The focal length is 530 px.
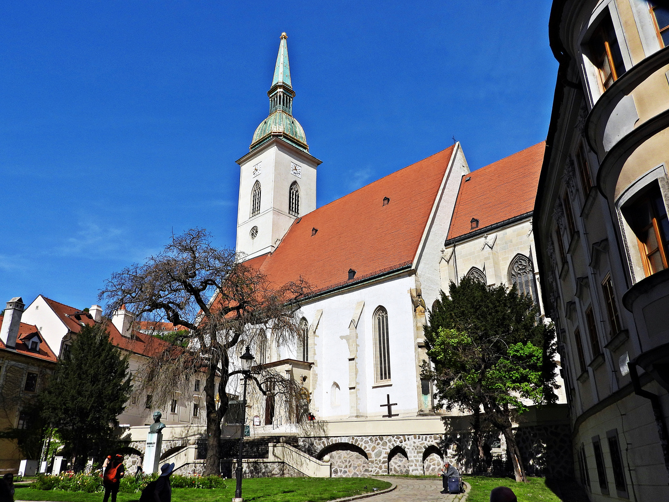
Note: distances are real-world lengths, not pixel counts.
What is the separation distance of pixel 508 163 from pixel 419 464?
1922 centimetres

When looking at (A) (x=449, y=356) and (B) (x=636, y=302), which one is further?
(A) (x=449, y=356)

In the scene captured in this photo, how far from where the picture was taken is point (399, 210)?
34.3 meters

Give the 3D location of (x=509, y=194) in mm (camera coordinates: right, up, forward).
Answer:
(10065, 3260, 30403)

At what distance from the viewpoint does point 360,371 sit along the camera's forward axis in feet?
97.4

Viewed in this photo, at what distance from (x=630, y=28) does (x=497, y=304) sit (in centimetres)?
1617

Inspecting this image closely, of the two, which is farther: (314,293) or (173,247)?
(314,293)

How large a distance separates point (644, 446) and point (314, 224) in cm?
3591

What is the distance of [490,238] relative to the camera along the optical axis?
29.1m

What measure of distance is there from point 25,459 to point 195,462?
1329 cm

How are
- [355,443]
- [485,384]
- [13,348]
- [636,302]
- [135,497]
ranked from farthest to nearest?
[13,348] → [355,443] → [485,384] → [135,497] → [636,302]

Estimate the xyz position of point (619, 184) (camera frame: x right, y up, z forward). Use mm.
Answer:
(3964, 926, 7364)

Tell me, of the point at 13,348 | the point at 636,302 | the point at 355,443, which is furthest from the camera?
the point at 13,348

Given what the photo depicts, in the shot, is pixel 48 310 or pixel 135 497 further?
pixel 48 310

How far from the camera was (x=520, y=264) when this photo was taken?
2771 cm

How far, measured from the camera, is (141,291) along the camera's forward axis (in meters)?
19.7

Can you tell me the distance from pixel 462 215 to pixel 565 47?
76.1 feet

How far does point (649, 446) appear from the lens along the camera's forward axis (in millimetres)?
7109

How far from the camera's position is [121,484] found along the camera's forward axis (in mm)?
16322

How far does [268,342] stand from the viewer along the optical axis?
25090 mm

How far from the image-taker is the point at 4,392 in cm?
3006

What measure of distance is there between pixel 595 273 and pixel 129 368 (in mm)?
35479

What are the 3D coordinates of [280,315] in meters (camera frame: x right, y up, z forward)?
(-2.19, -2.62, 21.43)
